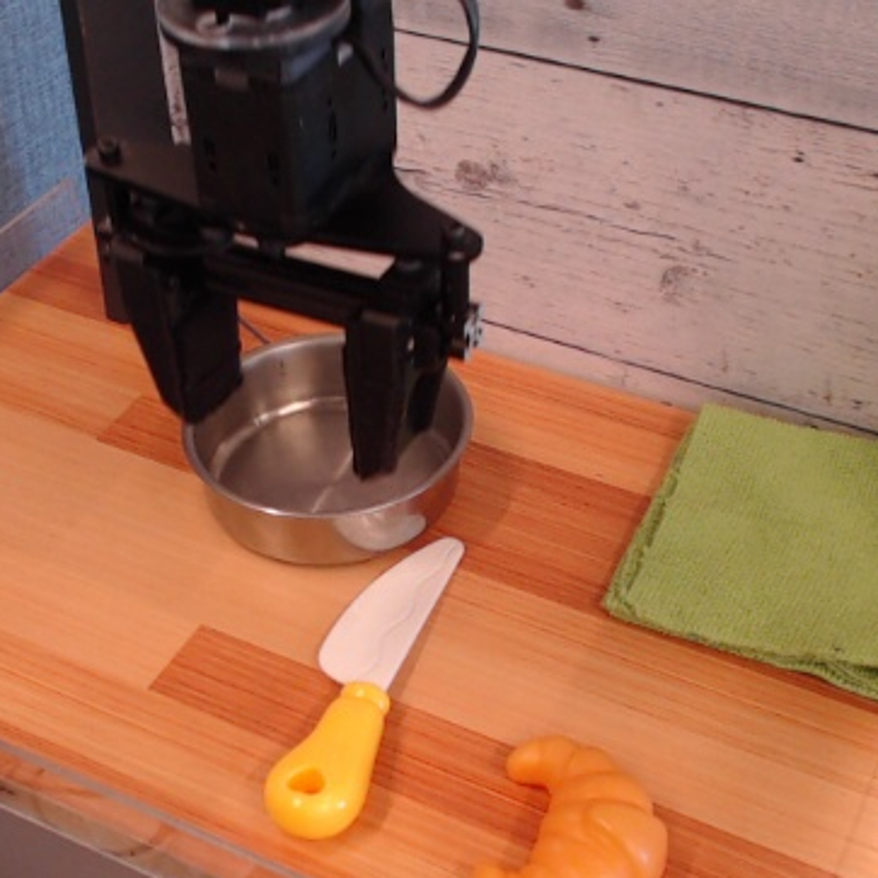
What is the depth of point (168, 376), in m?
0.370
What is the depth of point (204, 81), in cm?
30.7
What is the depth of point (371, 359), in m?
0.331
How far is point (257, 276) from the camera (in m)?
0.345
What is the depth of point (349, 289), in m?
0.338
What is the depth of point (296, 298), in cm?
34.4
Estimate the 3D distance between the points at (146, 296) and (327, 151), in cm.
6.2
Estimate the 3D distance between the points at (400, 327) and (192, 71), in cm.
6.9
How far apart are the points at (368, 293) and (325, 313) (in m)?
0.012
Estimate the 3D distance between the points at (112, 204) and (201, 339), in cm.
4.0
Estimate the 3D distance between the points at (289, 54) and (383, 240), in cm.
4.5
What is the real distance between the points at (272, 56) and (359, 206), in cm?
4.6
